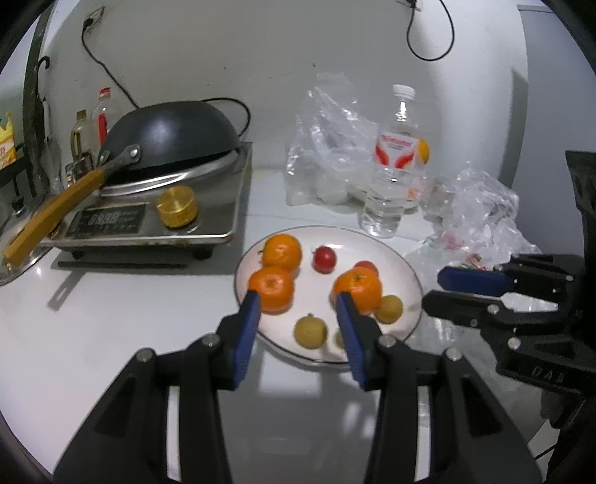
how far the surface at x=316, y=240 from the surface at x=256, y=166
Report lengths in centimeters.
About 40.6 centimeters, straight-line.
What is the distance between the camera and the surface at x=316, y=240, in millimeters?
269 millimeters or so.
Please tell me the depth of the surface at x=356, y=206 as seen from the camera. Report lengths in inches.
I'd estimate 16.3 inches.
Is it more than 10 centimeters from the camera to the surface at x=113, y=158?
yes
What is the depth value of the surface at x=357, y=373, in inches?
I'd say 2.8 inches.
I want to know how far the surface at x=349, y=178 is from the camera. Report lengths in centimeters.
About 34.5 centimeters from the camera.
